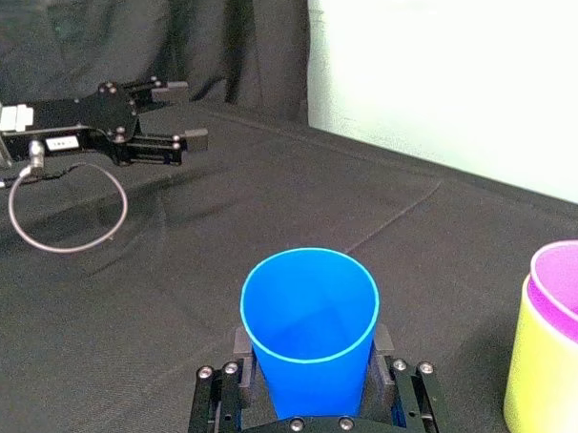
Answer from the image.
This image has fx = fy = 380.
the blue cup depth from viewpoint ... 0.189 meters
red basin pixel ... can't see any red basin
